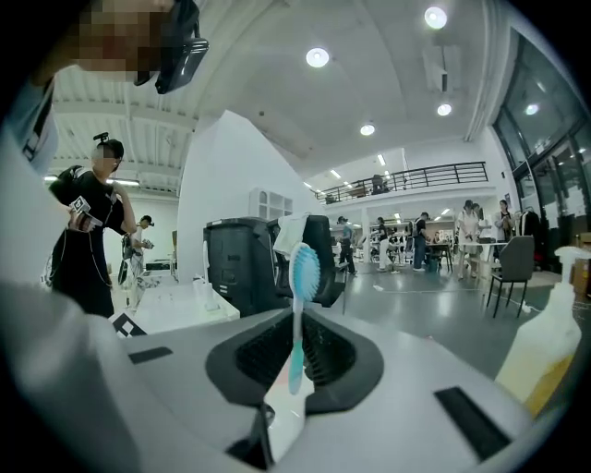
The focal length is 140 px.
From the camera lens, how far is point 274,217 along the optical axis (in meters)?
2.81

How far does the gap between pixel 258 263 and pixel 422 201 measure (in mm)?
5847

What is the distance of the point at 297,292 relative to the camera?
98 millimetres

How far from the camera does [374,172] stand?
520.6cm

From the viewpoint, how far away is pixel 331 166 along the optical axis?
229.20 inches

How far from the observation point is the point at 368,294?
2059mm

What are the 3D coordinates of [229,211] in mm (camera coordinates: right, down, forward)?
(-1152, -485, 2143)

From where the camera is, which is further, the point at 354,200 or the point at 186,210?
the point at 354,200

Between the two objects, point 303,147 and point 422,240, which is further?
point 303,147

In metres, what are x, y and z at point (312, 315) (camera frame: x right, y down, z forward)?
(0.010, 0.053, 0.090)

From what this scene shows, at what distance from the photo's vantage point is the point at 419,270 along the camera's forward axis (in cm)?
308.9

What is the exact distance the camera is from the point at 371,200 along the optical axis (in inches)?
203.14

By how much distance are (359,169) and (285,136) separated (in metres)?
3.49

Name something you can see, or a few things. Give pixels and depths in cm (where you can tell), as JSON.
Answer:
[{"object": "toothbrush", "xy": [296, 318], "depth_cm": 9.8}, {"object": "soap bottle", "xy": [547, 349]}]

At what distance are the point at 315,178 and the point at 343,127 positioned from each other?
2820 millimetres

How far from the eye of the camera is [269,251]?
4.289 ft

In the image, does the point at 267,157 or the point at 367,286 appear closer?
the point at 367,286

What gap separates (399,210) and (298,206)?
409.2cm
